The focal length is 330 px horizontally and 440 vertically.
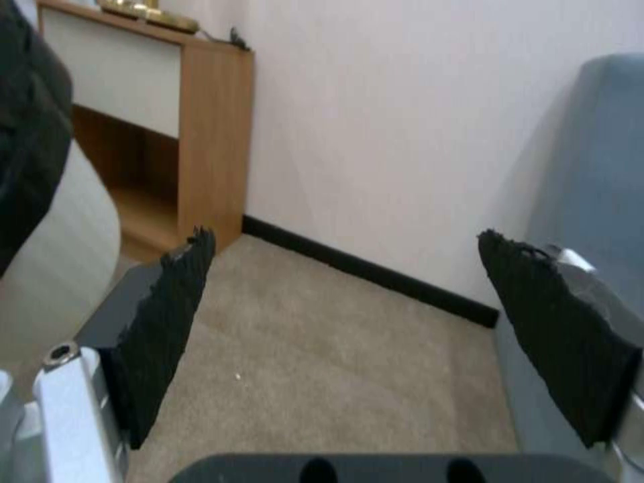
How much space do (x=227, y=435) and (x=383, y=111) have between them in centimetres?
71.1

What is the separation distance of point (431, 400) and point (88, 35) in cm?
95.1

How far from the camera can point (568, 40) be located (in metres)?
0.757

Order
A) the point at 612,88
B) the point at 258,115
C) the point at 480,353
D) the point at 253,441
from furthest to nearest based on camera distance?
the point at 258,115
the point at 480,353
the point at 612,88
the point at 253,441

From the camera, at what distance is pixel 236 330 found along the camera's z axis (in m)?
0.729

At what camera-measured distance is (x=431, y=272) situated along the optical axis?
3.159ft

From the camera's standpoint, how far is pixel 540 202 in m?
0.813

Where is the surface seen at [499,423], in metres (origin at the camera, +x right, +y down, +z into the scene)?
(0.365, 0.280, 0.675)

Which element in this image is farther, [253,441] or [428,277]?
[428,277]

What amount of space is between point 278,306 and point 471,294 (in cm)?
55.6

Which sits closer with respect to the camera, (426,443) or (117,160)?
(426,443)

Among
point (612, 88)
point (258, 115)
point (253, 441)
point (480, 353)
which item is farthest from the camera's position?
point (258, 115)

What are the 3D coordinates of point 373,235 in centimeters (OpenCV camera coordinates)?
(15.2, -1.8, 98.7)

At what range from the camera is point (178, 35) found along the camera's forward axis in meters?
0.663

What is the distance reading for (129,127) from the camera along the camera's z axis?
1.024 m

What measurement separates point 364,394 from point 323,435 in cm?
12.6

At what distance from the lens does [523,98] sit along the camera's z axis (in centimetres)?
80.7

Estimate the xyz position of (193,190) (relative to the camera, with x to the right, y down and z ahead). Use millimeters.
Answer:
(-317, -98, 795)

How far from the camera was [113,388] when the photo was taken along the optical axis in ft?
0.237

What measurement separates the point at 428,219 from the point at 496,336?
0.299m

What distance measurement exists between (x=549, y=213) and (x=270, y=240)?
76.8 cm

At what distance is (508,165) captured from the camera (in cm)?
84.7

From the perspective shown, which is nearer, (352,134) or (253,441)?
(253,441)
